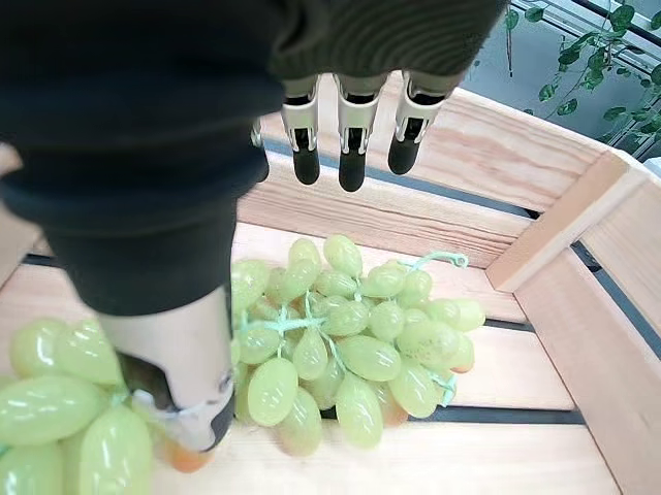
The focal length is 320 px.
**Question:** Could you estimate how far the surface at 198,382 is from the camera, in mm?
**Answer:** 69 millimetres.

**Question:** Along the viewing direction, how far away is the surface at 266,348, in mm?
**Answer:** 169 millimetres.

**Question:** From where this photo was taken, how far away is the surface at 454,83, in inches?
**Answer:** 4 inches.

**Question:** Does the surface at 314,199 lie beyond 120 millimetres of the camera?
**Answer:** Yes.

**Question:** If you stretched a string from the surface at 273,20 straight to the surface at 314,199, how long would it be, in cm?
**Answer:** 23 centimetres.

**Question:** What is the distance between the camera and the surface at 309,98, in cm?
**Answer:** 13 centimetres.

